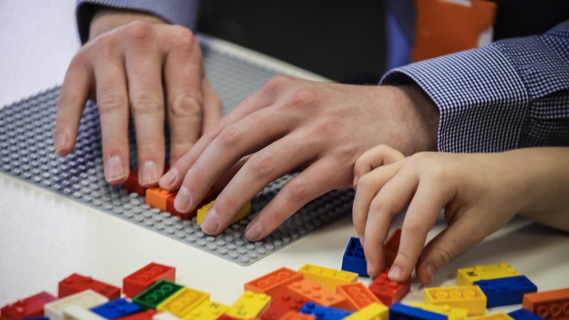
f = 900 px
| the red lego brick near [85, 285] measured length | 30 millimeters. |
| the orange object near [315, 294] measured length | 29 millimeters. |
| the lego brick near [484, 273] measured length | 31 millimeters. |
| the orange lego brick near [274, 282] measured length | 29 millimeters. |
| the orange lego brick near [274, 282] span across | 13 millimeters. |
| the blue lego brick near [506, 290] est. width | 14 millimeters. |
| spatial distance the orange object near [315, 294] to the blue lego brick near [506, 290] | 98 millimeters. |
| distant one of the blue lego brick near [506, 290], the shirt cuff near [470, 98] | The shirt cuff. |
